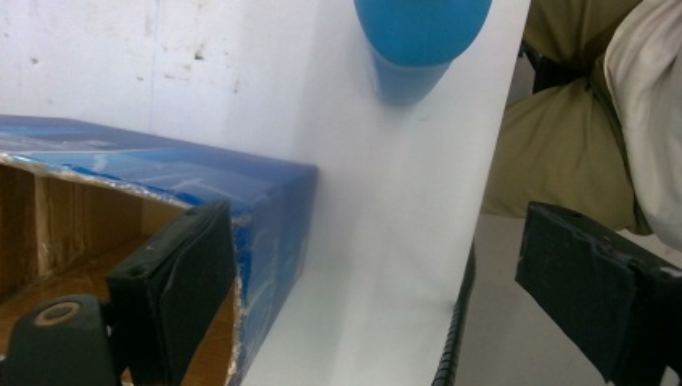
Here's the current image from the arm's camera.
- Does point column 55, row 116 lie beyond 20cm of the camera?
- yes
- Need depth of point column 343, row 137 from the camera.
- 29.8cm
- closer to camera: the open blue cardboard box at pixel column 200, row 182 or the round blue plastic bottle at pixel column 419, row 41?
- the round blue plastic bottle
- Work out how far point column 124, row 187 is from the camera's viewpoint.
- 14.4cm
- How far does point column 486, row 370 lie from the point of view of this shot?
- 101.2cm
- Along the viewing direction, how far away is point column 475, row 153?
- 29.1cm
